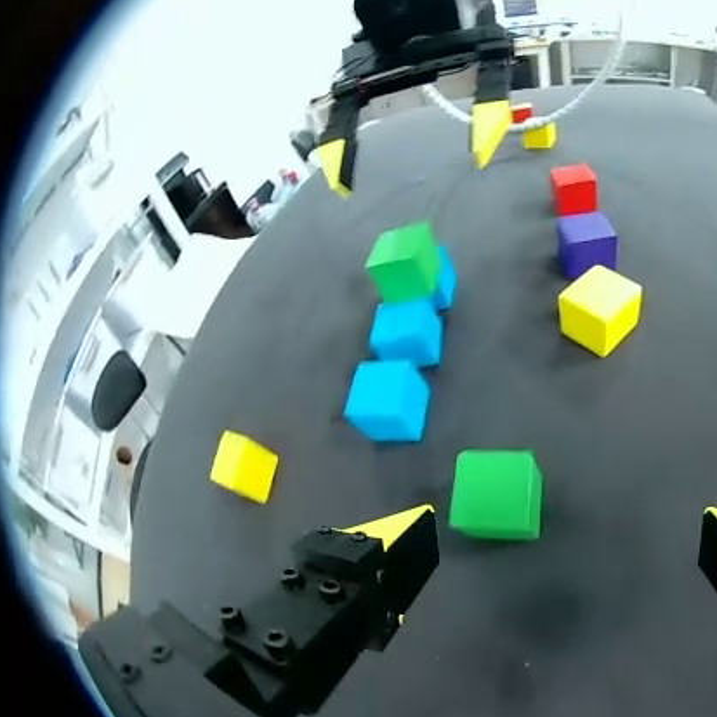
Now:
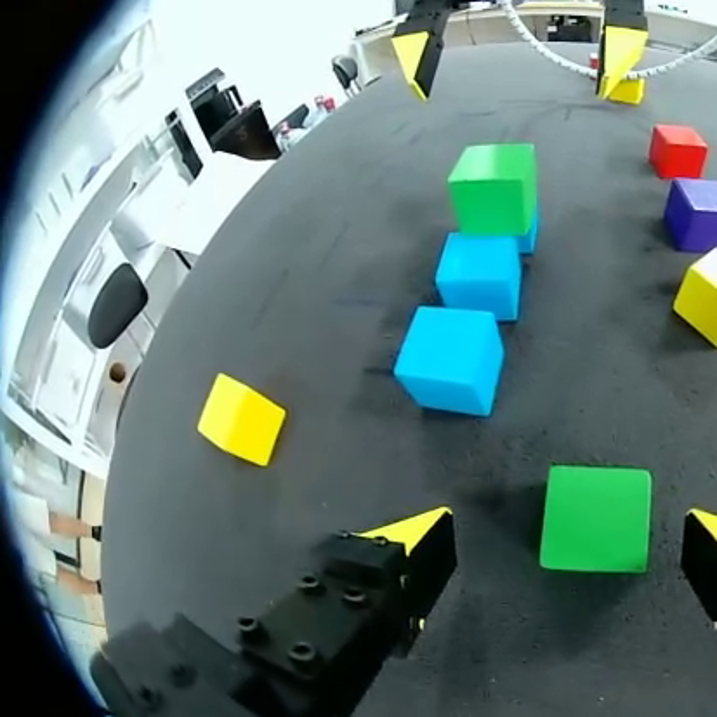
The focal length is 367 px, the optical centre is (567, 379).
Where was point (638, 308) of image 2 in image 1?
[534, 335]
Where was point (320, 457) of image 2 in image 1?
[305, 487]
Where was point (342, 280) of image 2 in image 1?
[310, 349]
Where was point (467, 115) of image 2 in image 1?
[401, 186]
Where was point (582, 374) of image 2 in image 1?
[488, 397]
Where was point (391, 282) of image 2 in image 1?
[346, 346]
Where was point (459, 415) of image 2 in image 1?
[399, 443]
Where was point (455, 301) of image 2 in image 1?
[387, 355]
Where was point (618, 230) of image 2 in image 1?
[520, 273]
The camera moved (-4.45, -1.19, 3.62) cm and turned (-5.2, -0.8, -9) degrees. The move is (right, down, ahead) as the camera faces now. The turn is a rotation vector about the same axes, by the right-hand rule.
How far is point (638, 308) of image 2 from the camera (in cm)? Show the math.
In image 1: (534, 335)
Lens distortion: small
Without the rotation = (534, 335) rotated by (5.2, 0.8, 9) degrees = (549, 297)
Parallax in x = 549 - 638 = -89 px
Pixels from centre = 549 - 567 = -18 px
Depth = (focal length * move right - pixels from centre * move ahead) / parallax = (367 * (-4.45) - (-18) * 3.62) / (-89) = (-1633.15 - (-65.16)) / (-89) = -1567.99 / (-89) = 17.6 cm
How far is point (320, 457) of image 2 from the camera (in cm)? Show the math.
In image 1: (305, 487)
Lens distortion: too large to triangulate
Estimated depth ≈ 13.3 cm
